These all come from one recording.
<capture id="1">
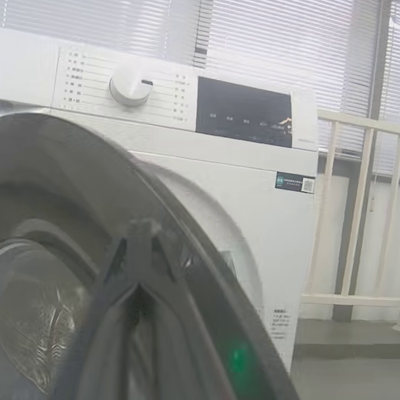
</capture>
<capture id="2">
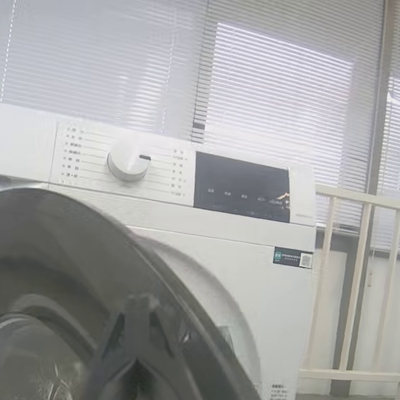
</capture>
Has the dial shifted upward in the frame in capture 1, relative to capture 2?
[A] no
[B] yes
B
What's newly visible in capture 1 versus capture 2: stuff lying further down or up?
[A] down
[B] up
A
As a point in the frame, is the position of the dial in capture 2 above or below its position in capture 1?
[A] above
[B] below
B
